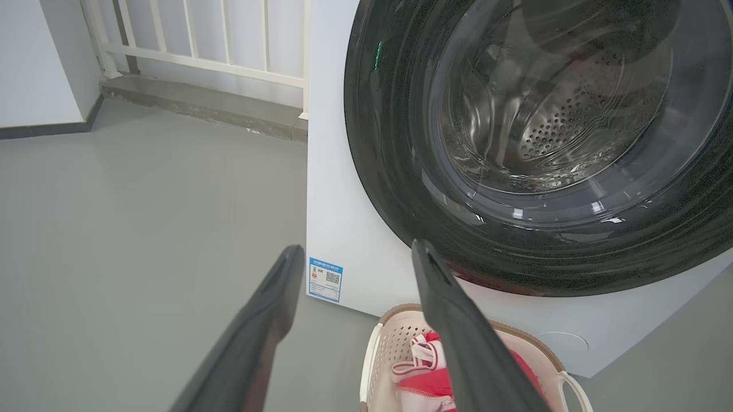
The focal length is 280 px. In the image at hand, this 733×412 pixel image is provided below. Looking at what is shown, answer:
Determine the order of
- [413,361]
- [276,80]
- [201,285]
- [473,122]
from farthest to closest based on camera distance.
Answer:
1. [276,80]
2. [201,285]
3. [413,361]
4. [473,122]

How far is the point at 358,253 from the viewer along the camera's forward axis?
0.452m

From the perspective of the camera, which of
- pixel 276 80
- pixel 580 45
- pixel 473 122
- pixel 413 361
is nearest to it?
pixel 580 45

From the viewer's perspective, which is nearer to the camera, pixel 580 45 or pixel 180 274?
pixel 580 45

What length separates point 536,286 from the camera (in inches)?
13.51

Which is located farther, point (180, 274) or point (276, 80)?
point (276, 80)

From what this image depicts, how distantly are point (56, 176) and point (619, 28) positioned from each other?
49.73 inches

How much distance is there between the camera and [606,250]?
0.312m

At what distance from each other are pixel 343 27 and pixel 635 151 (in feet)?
1.137

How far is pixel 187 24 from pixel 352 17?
1.071 meters

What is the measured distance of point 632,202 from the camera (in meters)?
0.306

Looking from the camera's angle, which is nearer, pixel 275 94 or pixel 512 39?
pixel 512 39

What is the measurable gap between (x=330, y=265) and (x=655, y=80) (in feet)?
1.552

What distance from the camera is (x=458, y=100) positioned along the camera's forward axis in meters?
0.325

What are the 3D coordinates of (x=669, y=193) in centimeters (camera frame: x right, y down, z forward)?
(31.7, -0.7, 27.5)

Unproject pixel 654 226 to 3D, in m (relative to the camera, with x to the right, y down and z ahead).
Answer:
(0.313, 0.028, 0.288)

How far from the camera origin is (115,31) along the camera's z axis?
109.8 cm

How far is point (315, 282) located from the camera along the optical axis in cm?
52.3

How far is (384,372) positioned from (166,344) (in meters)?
0.363

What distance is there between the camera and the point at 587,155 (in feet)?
1.051

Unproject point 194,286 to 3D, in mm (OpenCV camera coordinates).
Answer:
(-339, 175, 557)

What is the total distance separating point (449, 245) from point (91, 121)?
4.605ft

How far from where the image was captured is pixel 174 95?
1150 mm
